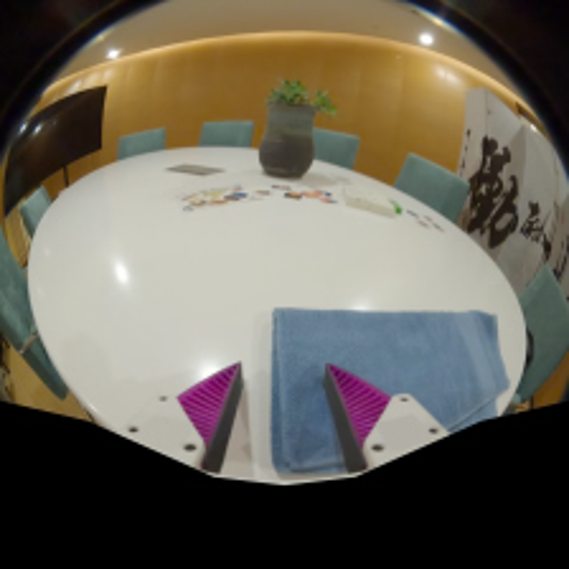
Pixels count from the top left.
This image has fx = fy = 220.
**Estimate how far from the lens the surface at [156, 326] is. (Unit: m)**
About 0.222 metres from the camera.

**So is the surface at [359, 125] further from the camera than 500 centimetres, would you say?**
No.

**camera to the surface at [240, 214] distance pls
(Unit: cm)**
About 45.5 centimetres.

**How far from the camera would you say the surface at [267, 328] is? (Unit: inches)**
About 9.5 inches.

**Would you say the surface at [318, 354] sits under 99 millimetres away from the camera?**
No.

